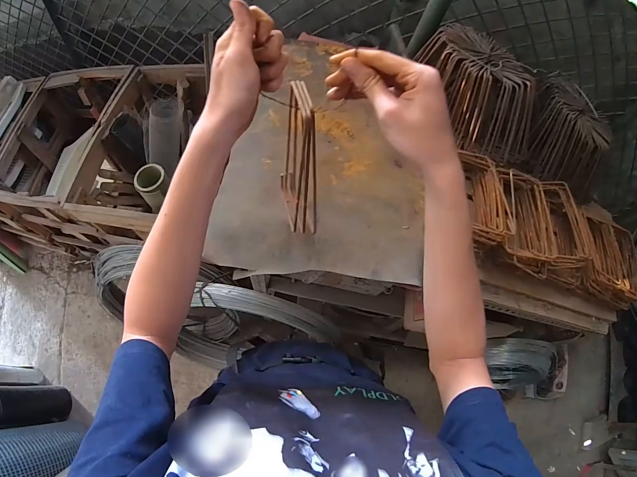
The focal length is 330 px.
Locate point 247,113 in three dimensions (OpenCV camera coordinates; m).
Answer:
(-0.059, -0.109, 0.263)

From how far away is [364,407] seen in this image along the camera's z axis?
12.32 inches

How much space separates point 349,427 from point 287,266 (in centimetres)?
28.1

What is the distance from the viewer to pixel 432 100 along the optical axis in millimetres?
232

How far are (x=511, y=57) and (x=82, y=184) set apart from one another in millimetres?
1178

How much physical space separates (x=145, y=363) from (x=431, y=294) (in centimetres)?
30.0

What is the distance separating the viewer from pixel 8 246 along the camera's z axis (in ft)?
4.073

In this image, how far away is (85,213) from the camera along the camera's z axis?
2.446 ft

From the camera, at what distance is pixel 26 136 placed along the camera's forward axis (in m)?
0.854

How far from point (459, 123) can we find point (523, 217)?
23.4cm

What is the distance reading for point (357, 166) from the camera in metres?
0.593

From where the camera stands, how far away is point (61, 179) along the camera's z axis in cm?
103.1

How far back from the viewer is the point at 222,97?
241mm

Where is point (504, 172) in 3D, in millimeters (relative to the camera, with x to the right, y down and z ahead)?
(384, -141, 585)

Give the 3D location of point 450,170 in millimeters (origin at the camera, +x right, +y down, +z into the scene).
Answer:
(112, -59, 256)

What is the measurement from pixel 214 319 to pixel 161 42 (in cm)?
119.6

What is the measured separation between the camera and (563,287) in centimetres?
54.3

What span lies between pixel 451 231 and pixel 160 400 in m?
0.302
